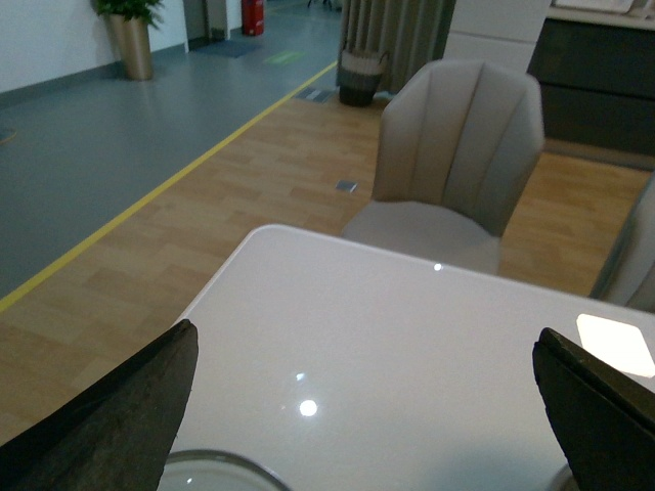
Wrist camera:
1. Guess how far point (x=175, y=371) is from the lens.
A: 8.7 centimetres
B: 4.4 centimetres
A
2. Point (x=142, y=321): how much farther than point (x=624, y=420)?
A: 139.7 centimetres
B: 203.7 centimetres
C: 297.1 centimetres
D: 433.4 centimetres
A
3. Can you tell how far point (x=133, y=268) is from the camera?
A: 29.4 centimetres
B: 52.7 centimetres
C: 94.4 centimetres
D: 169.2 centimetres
D
